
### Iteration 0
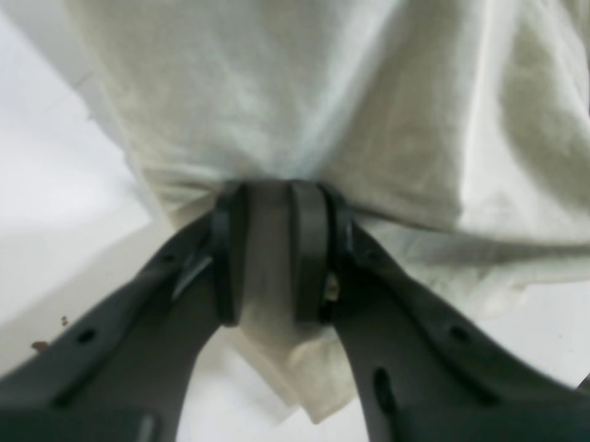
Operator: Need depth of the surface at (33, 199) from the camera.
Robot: 99 millimeters
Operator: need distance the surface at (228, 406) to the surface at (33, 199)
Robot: 102 millimeters
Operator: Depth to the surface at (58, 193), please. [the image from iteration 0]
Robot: 101 millimeters
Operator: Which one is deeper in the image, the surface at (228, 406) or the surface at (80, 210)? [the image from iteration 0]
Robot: The surface at (228, 406)

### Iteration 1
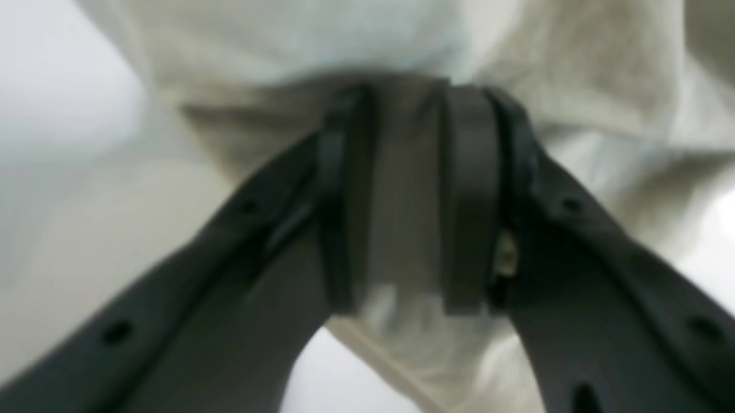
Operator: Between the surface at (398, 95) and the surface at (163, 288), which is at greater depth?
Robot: The surface at (398, 95)
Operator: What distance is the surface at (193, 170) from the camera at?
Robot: 107 millimeters
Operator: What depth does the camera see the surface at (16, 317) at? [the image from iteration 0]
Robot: 102 millimeters
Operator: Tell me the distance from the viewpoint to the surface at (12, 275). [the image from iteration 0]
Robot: 100 millimeters
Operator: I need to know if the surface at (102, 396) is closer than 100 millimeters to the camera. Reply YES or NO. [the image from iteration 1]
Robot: YES
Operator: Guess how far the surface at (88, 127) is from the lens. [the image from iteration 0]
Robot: 102 millimeters
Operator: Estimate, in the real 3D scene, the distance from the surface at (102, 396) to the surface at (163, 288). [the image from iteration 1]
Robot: 15 millimeters
